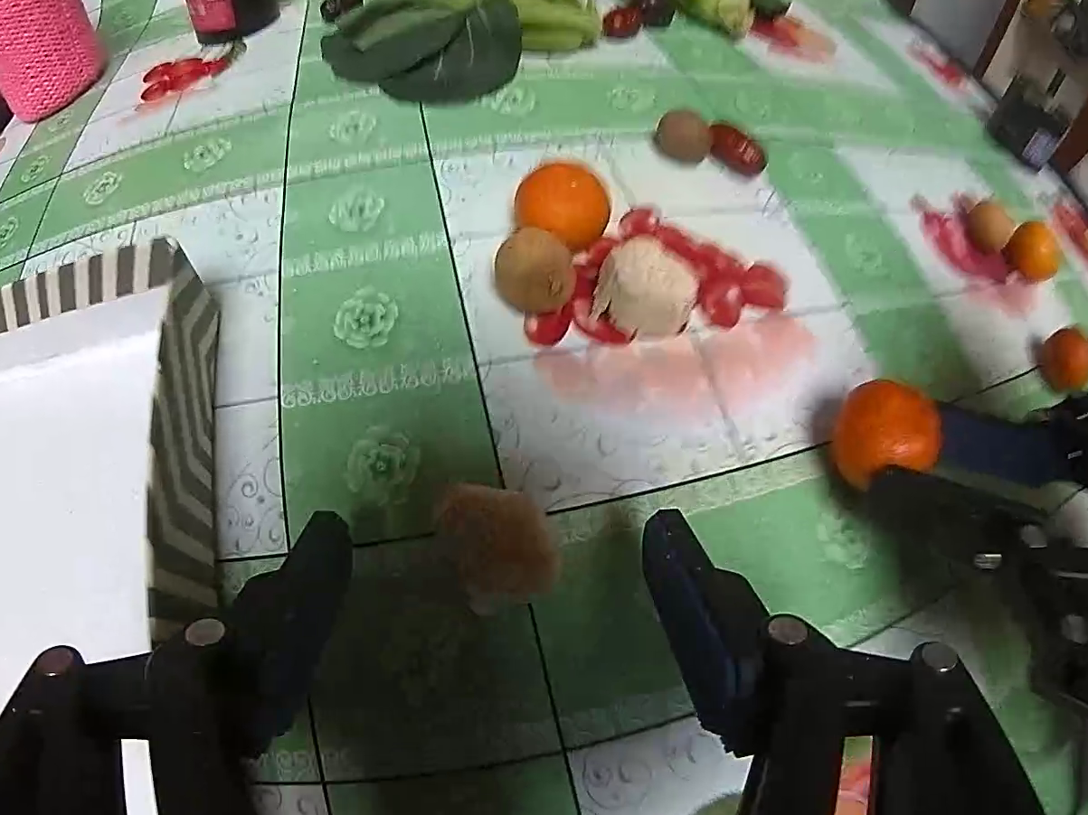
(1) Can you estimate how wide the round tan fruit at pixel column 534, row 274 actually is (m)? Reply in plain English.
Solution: Around 0.023 m, I'd say.
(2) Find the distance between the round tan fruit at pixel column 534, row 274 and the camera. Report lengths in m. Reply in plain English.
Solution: Estimated at 0.155 m.
